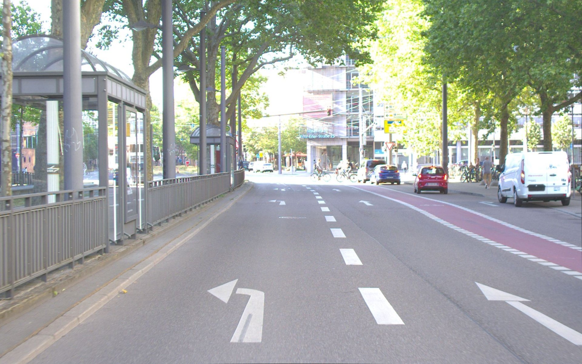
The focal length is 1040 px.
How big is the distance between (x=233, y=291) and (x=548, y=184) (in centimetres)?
2617

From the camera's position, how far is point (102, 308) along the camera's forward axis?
10568 millimetres

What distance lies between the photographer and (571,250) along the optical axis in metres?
19.9

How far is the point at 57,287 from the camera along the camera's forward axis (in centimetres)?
1127

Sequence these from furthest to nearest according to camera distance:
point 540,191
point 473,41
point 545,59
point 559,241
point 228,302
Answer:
point 473,41 → point 545,59 → point 540,191 → point 559,241 → point 228,302

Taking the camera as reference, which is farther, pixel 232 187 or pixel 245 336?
pixel 232 187

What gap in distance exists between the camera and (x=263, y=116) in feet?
250

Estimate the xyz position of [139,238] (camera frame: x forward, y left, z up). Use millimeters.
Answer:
(16462, 2375, -948)

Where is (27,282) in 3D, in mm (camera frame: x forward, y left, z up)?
(10099, 2540, -1007)

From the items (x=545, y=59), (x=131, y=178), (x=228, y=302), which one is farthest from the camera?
(x=545, y=59)

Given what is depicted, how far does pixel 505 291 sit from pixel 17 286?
20.9 ft

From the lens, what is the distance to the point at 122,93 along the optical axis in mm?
15795

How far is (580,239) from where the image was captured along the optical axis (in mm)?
23043

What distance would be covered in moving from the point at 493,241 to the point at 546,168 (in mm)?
16135

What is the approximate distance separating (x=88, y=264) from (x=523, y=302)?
5.41 metres

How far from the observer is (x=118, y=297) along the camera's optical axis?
1152cm

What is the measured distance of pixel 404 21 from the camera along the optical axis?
73653 millimetres

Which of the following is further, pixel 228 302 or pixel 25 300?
pixel 228 302

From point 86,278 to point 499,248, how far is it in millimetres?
10046

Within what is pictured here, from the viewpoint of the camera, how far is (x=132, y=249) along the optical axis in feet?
53.6

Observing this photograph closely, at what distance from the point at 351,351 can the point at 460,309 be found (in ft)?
9.72

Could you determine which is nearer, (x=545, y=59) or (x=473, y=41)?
(x=545, y=59)

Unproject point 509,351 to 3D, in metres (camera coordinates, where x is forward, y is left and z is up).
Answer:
(8.82, -1.87, -1.46)
